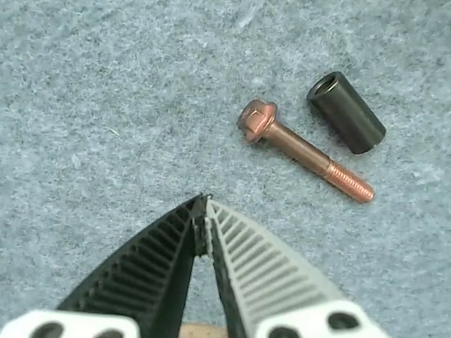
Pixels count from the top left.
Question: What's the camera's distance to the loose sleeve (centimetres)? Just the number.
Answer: 15.8

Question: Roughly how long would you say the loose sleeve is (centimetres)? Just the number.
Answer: 3.7

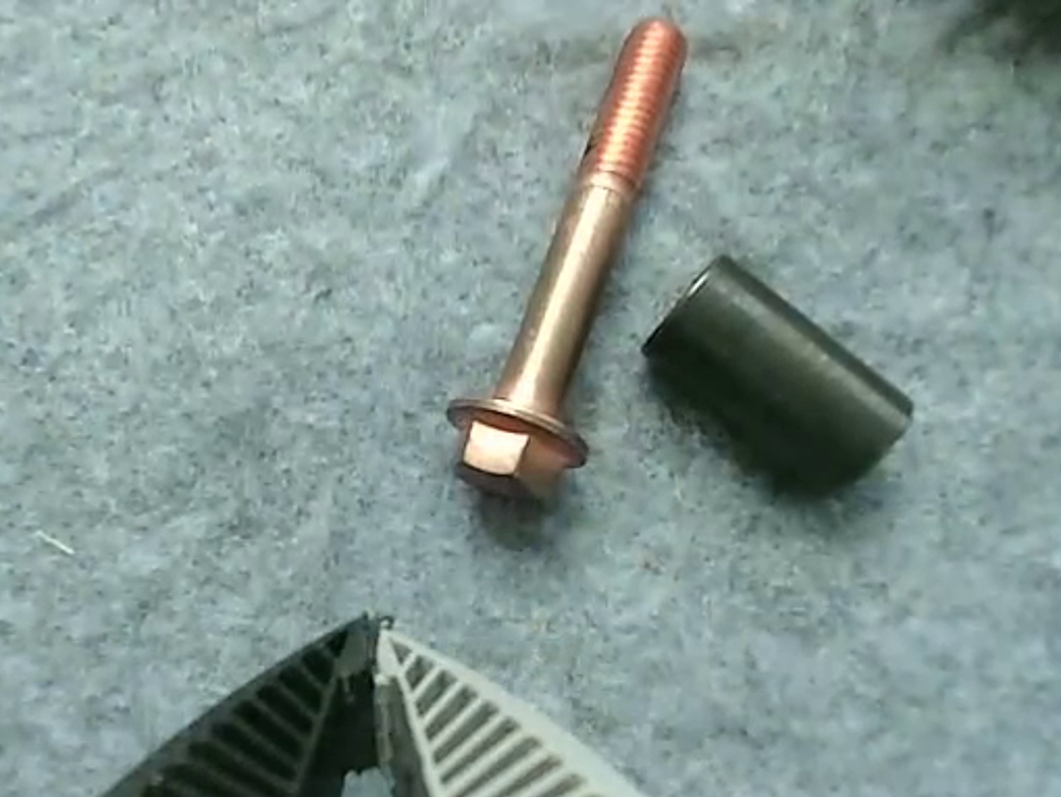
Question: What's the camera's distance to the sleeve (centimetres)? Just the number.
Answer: 12.7

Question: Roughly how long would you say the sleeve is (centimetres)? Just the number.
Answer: 3.4

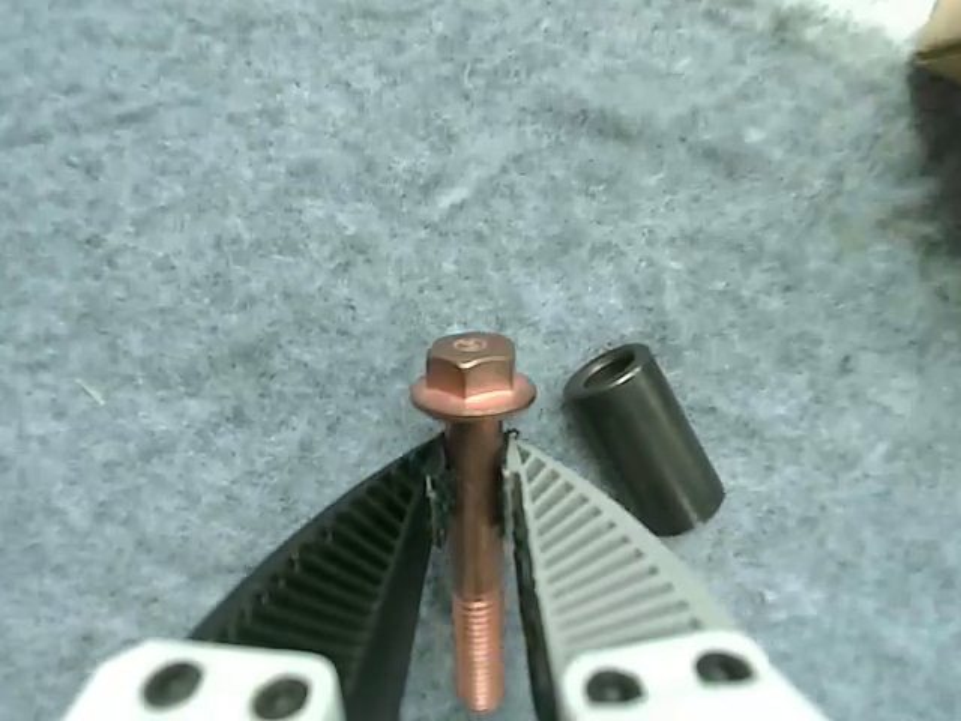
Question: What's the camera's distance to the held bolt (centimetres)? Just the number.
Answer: 11.2

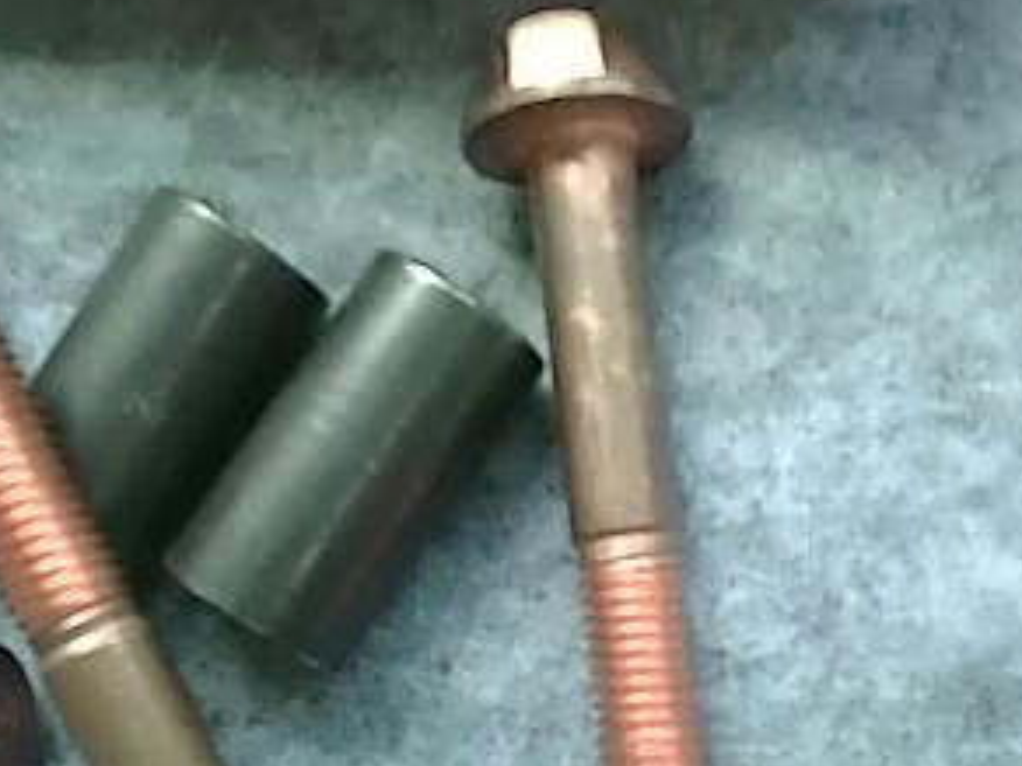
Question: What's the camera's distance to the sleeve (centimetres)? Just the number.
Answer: 13.6

